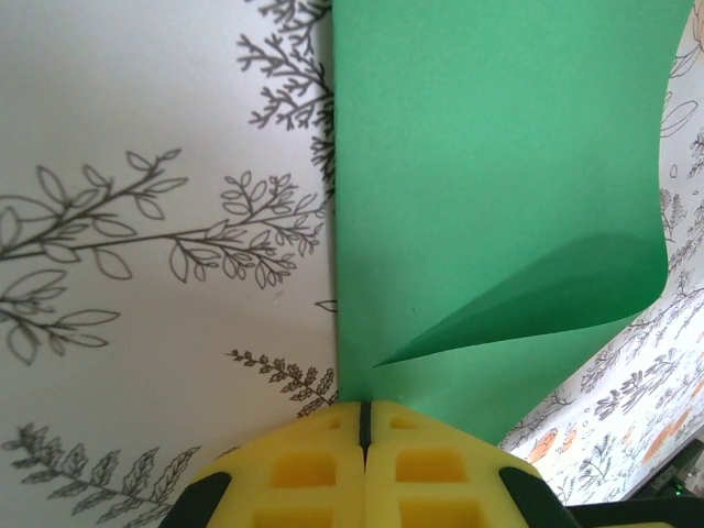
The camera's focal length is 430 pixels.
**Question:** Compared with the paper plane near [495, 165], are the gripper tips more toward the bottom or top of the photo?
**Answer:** bottom

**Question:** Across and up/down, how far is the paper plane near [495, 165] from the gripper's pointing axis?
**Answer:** right: 0.026 m and up: 0.053 m

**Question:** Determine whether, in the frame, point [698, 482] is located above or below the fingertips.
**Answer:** below

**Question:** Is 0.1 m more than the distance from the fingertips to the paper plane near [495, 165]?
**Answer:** yep

